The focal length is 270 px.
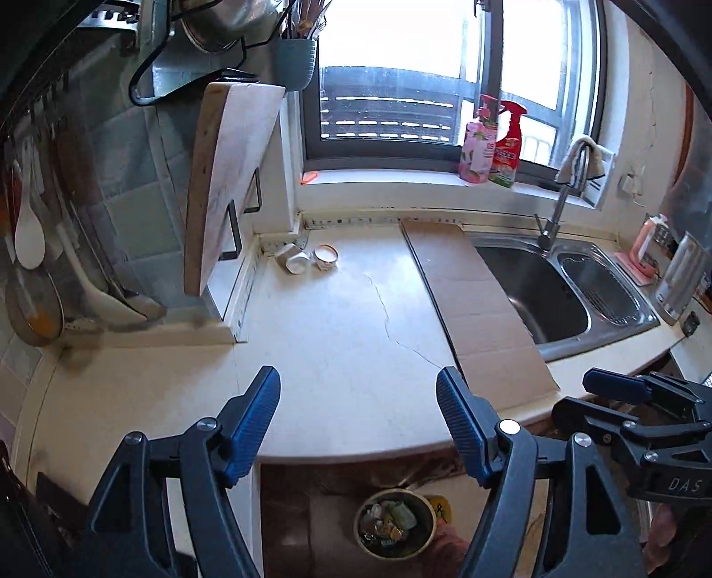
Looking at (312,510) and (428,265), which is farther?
(312,510)

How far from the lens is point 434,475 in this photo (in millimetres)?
537

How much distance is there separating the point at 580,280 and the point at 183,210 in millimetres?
1056

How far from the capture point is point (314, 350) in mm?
408

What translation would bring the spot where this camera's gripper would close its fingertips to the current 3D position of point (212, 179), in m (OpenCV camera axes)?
(-0.123, -0.139, 0.068)

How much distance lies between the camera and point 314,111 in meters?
0.61

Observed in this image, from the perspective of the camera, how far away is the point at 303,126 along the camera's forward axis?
2.050 ft

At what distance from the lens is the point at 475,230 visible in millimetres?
703

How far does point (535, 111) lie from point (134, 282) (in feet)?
3.85

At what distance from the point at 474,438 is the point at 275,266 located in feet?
1.77

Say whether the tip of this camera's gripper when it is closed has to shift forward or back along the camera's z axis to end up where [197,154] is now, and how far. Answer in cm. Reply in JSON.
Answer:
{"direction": "forward", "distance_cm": 4.3}

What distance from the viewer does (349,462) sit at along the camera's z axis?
308mm

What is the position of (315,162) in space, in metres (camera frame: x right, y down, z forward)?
(-0.106, -0.378, 0.681)

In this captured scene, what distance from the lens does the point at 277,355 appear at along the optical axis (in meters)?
0.40

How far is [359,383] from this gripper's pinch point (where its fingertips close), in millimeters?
251

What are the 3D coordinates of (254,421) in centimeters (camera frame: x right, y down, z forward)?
(-3.6, 4.4, 8.8)

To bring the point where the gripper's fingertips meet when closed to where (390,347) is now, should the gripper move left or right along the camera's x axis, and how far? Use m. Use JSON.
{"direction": "right", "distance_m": 0.054}

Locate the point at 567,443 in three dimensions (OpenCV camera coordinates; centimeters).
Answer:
(7.3, 4.9, 6.3)

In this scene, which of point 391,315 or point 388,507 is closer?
point 391,315

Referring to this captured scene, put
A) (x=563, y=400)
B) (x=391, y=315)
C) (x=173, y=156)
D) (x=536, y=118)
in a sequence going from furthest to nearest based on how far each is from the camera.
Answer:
(x=536, y=118) → (x=391, y=315) → (x=173, y=156) → (x=563, y=400)

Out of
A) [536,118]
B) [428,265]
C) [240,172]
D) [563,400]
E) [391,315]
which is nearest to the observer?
[563,400]

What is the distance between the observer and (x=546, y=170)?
73.0cm

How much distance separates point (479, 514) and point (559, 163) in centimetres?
138.6

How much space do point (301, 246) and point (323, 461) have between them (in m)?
0.46

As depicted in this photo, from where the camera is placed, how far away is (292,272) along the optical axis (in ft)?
1.75

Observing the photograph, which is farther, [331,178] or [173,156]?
[331,178]

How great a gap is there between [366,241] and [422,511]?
2.686 feet
